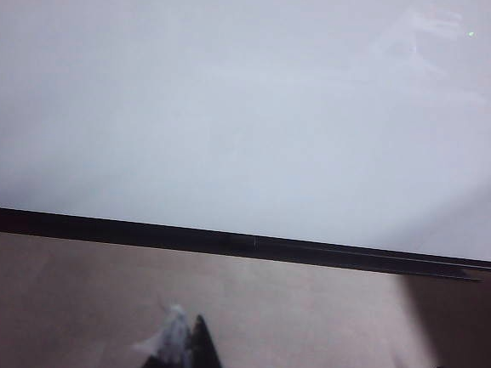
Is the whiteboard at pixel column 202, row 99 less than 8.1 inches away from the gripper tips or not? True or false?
false
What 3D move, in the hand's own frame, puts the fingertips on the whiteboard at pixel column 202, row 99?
left by 0.7 inches / down by 1.7 inches / forward by 12.6 inches
